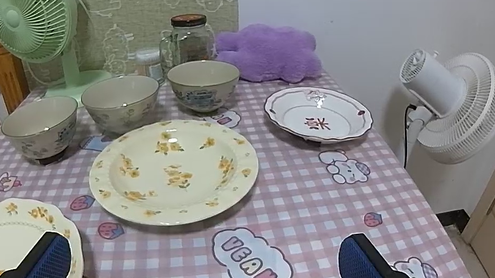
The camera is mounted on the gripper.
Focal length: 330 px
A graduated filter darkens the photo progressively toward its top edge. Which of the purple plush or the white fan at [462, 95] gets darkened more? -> the purple plush
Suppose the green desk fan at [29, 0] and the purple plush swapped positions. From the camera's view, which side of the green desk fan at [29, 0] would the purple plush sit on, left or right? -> left
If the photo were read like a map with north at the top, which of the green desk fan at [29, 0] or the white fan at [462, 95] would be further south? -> the white fan
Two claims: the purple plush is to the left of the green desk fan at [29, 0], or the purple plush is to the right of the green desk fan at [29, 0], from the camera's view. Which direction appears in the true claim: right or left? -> right
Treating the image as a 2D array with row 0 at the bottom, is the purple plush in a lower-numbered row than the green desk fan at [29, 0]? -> yes
